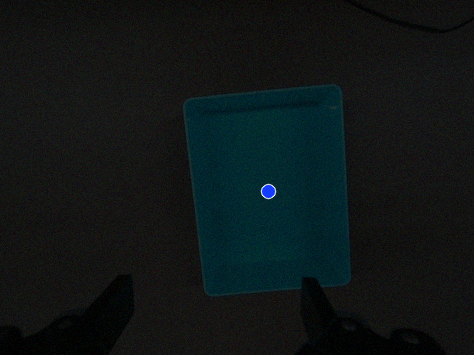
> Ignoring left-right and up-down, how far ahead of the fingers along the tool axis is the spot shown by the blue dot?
The axial distance from the jaws to the spot shown by the blue dot is 33.4 cm.
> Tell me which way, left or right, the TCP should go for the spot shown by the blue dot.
For alignment with the spot shown by the blue dot, the direction of travel is right.
